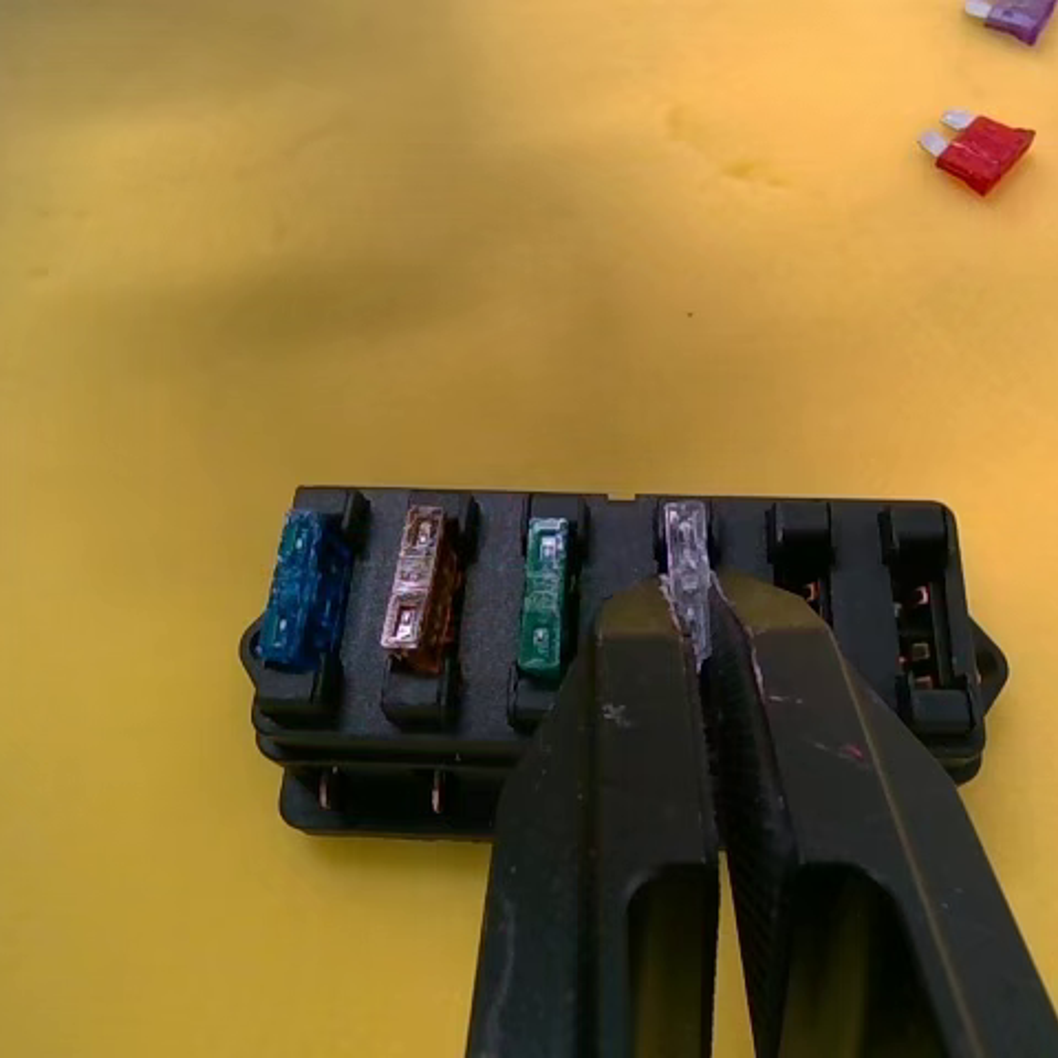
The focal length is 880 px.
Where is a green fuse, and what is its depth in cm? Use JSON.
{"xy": [547, 549], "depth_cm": 11.7}
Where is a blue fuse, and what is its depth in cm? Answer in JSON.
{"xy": [300, 627], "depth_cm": 11.3}
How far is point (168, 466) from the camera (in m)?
0.15
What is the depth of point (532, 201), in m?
0.18
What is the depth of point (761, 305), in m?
0.17
